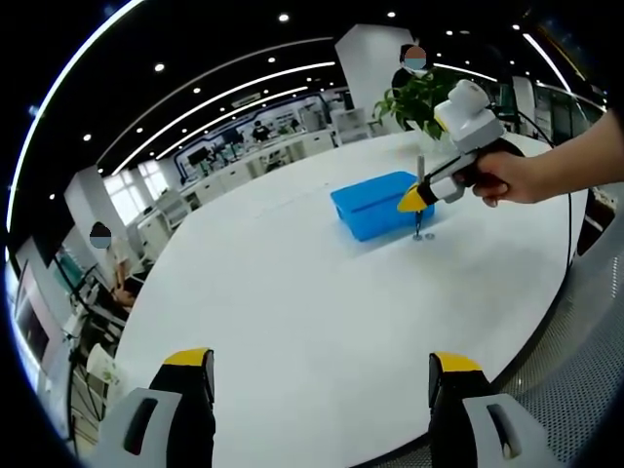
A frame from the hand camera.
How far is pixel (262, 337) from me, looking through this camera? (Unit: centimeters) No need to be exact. 23cm.
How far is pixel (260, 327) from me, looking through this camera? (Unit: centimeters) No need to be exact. 25cm.
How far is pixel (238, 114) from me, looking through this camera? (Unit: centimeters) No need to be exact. 418cm.
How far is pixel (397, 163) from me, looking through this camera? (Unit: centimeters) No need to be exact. 60cm.
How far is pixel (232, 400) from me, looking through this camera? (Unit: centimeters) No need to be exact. 17cm.
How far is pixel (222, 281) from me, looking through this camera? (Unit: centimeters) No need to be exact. 35cm.
